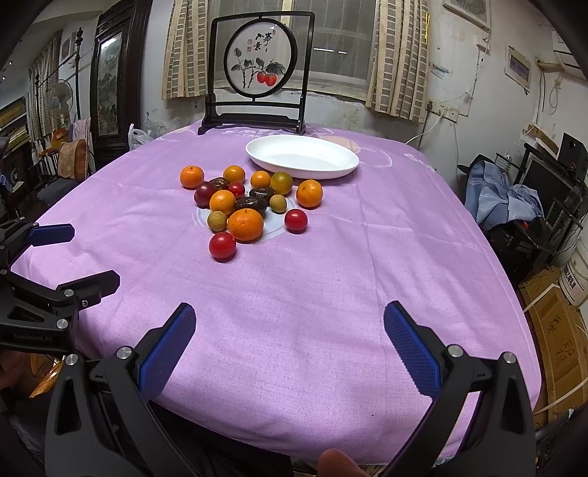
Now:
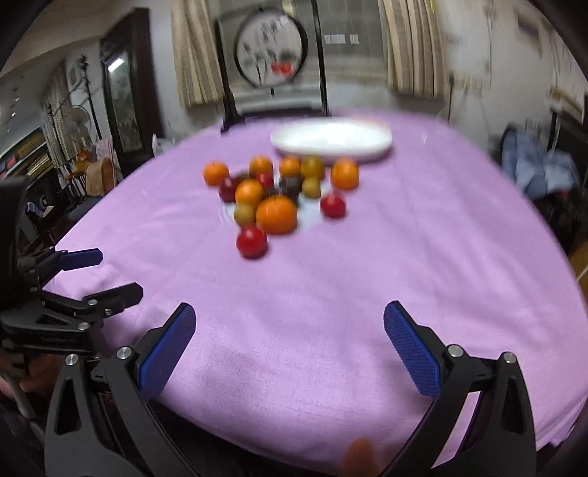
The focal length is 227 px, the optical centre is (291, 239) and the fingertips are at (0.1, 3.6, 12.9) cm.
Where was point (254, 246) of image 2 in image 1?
[225, 250]
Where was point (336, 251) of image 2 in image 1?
[295, 260]
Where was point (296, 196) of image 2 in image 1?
[264, 207]
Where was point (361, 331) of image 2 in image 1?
[311, 328]
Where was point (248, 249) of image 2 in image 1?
[219, 252]
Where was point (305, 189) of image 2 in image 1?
[272, 202]
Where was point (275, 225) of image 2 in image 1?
[244, 233]
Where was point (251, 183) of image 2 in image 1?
[225, 193]
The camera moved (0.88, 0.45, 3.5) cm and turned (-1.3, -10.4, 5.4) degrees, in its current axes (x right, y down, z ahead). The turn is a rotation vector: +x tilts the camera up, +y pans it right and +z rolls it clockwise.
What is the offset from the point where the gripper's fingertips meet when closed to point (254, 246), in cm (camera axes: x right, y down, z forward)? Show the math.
Match in image 1: (225, 250)
Lens distortion: too large to triangulate
Estimated depth ≈ 21.2 cm
Right of the camera = (x - centre x) × depth / focal length = (254 - 291) × 21.2 / 227 = -3.5 cm
Down from the camera = (y - centre y) × depth / focal length = (246 - 239) × 21.2 / 227 = 0.7 cm
Offset = (right, down, depth) - fingertips = (-3.5, 0.7, 21.2) - (0.1, 3.6, 12.9) = (-3.6, -2.9, 8.3) cm
Would the fingertips close on that exact spot? no
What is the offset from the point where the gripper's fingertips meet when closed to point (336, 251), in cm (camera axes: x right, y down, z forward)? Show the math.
Match in image 1: (295, 260)
Lens distortion: small
Corrected for the turn = (295, 260) rotated by (1.3, 10.4, -5.4) degrees = (338, 253)
Disparity in x = 338 - 336 = 2 px, too small to triangulate
Estimated depth ≈ 21.5 cm
Right of the camera = (x - centre x) × depth / focal length = (336 - 291) × 21.5 / 227 = 4.3 cm
Down from the camera = (y - centre y) × depth / focal length = (251 - 239) × 21.5 / 227 = 1.1 cm
Offset = (right, down, depth) - fingertips = (4.3, 1.1, 21.5) - (0.1, 3.6, 12.9) = (4.2, -2.5, 8.6) cm
Would the fingertips close on that exact spot? no
